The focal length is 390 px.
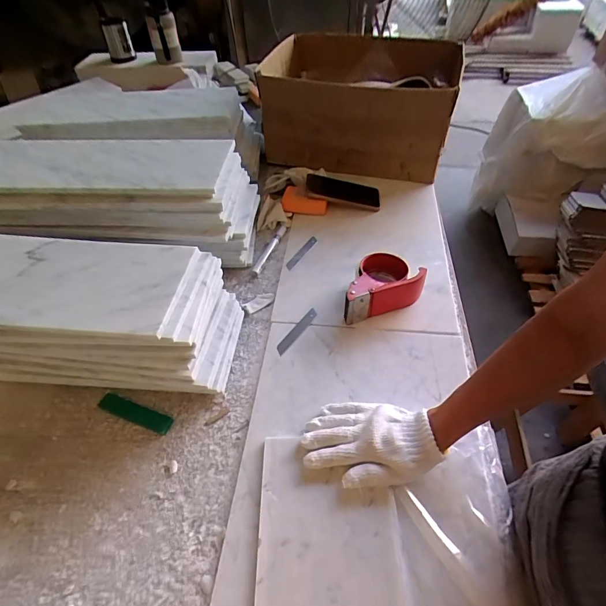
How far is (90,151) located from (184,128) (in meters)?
0.25

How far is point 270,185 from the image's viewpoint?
852 millimetres

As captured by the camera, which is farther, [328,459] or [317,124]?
[317,124]

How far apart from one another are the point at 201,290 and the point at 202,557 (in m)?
0.32

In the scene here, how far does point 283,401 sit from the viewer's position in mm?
550

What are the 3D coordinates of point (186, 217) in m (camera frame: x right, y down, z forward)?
(-0.184, -0.135, 0.626)

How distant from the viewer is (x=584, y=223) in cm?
135.8

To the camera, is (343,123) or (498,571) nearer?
(498,571)

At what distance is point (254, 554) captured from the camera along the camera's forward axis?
0.44 metres

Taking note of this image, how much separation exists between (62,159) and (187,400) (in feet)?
1.47

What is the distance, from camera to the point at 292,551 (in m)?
0.43

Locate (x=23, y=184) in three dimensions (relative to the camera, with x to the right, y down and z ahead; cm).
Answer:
(-46.1, -19.5, 65.1)

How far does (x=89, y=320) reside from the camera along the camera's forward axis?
18.19 inches

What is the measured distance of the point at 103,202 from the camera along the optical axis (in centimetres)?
62.0

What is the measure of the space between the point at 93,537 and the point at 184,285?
318mm

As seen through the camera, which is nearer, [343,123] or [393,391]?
[393,391]

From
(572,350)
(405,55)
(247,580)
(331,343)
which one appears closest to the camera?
(572,350)

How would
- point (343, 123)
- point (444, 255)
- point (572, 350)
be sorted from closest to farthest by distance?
point (572, 350) < point (444, 255) < point (343, 123)

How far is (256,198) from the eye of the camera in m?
0.76

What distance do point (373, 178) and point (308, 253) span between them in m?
0.27

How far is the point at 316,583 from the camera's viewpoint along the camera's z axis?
41.0cm

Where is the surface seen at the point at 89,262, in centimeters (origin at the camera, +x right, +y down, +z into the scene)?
(-28.7, -5.4, 53.0)

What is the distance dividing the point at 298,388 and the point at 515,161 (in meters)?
1.53
